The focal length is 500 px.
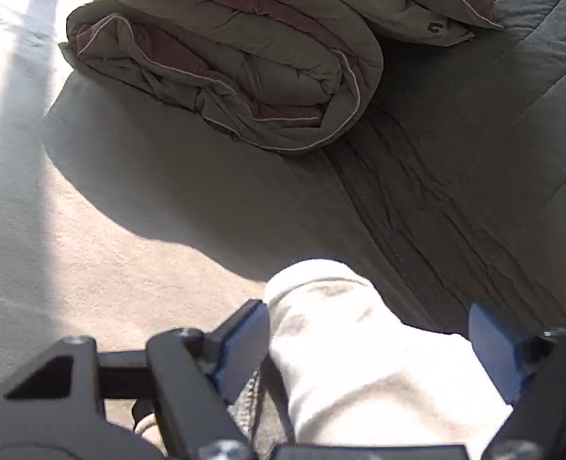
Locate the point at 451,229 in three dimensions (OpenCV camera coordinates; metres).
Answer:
(0.230, 0.001, 0.661)

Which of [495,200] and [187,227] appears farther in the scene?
[495,200]

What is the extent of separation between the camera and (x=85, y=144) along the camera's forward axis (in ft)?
1.644

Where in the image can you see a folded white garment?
[377, 362]

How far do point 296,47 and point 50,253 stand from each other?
0.523 meters

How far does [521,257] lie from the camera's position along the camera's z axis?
562mm

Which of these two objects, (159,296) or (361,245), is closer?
(159,296)

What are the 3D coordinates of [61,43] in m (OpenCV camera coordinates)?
(-0.355, -0.276, 0.680)

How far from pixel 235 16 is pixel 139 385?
691 mm

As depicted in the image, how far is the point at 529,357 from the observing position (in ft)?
0.306

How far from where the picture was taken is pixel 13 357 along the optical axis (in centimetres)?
26.2

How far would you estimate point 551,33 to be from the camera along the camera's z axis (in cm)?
68.1

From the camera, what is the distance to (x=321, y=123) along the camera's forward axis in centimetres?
77.8

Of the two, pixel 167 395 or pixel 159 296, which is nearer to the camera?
pixel 167 395

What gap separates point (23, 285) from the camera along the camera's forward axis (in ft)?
1.020

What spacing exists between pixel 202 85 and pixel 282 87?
0.416 feet

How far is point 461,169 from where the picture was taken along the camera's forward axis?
691 millimetres

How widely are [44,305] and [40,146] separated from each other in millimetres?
208
